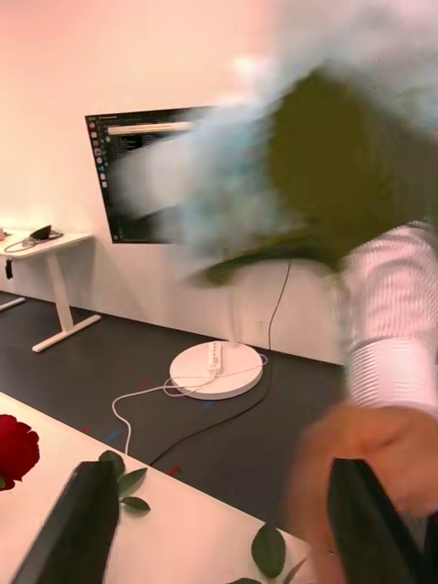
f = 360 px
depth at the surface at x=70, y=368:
7.6ft.
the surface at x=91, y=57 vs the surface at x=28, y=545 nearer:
The surface at x=28, y=545.
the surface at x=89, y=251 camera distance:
9.2ft.
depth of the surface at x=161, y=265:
8.0ft.
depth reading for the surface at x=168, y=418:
5.9ft.
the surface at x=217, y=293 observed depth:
7.5ft.
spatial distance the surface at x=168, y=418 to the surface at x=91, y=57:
6.9ft.
